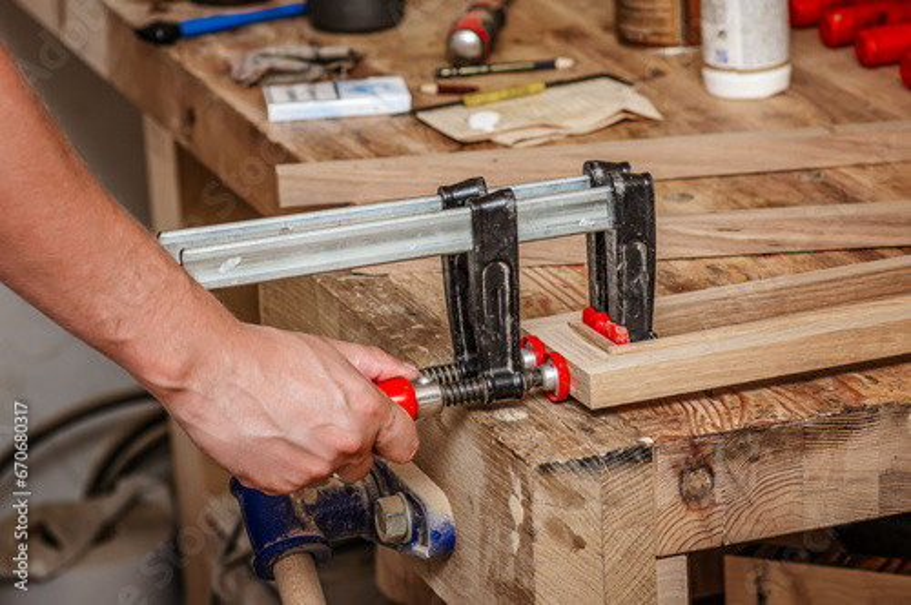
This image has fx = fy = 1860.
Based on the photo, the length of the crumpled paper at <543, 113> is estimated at 0.21 m.
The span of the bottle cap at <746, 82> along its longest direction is 0.08 m.
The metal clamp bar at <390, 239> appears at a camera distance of 1.22 m.
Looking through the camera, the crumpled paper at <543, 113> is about 1.70 m away.
